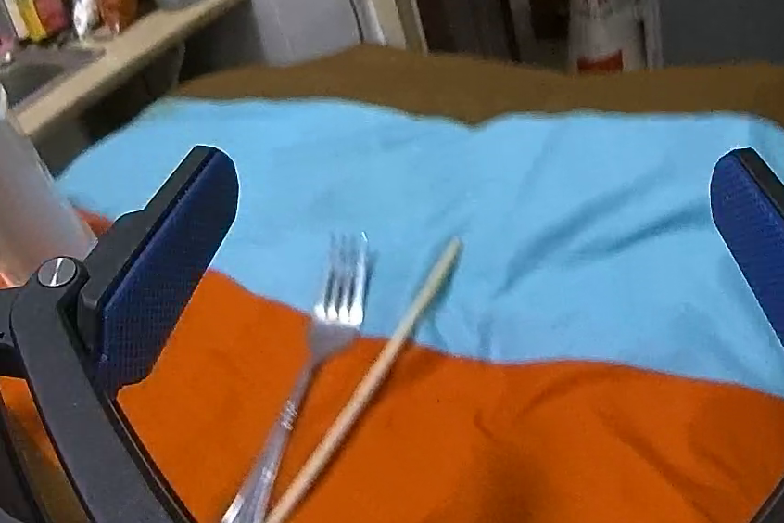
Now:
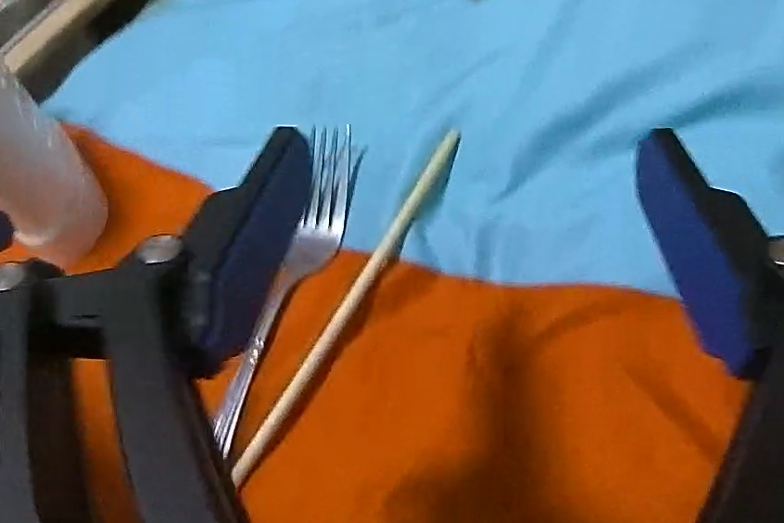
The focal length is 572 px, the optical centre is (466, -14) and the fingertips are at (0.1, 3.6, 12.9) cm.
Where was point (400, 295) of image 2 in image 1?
[415, 371]
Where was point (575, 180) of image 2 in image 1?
[561, 279]
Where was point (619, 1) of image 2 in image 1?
[594, 137]
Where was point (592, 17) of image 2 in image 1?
[572, 149]
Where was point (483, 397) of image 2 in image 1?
[491, 448]
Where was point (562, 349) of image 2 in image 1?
[555, 409]
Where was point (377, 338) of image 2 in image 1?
[398, 406]
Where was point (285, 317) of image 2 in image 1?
[313, 390]
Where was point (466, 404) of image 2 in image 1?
[477, 455]
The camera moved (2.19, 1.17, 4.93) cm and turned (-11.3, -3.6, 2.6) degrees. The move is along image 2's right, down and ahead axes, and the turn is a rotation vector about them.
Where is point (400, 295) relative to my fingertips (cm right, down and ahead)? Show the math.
In image 1: (415, 371)
Lens distortion: too large to triangulate
Depth by eye ≈ 17.8 cm
Right of the camera ≈ -2.3 cm
Down from the camera ≈ 10.8 cm
Offset = (right, down, depth) − fingertips = (-2.3, 10.8, 17.8) − (0.1, 3.6, 12.9) = (-2.4, 7.2, 4.9) cm
Is that point where the fingertips would close? no
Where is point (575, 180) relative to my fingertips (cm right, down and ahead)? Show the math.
In image 1: (561, 279)
Lens distortion: too large to triangulate
Depth by eye ≈ 19.8 cm
Right of the camera ≈ 4.0 cm
Down from the camera ≈ 7.1 cm
Offset = (right, down, depth) − fingertips = (4.0, 7.1, 19.8) − (0.1, 3.6, 12.9) = (3.9, 3.5, 6.9) cm
Is that point where the fingertips would close? no
